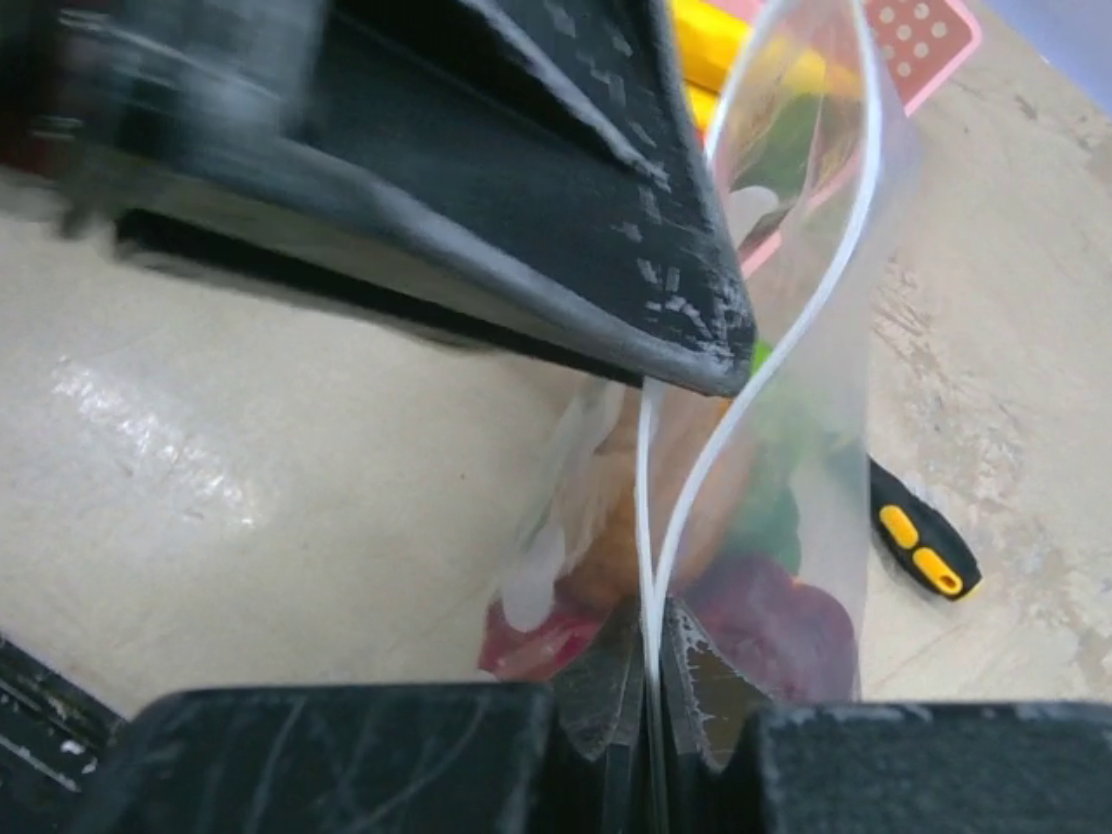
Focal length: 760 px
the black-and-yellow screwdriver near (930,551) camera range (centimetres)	37
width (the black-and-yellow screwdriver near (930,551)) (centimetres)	3
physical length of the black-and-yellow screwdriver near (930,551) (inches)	3
